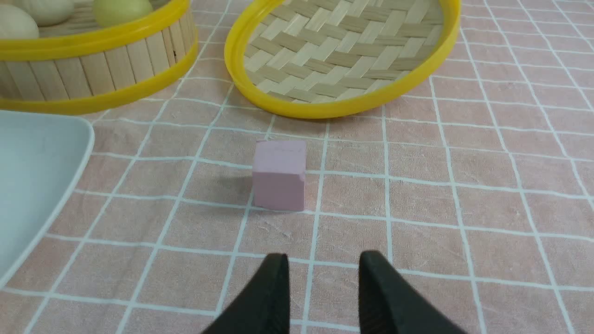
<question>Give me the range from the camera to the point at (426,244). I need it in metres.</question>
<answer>approximately 0.268 metres</answer>
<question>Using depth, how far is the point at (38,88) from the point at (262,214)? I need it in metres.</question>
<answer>approximately 0.221 metres</answer>
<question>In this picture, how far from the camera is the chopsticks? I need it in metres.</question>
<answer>I don't see the chopsticks anywhere in the frame.</answer>
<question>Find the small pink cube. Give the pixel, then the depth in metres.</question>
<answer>(279,176), 0.266 metres</answer>
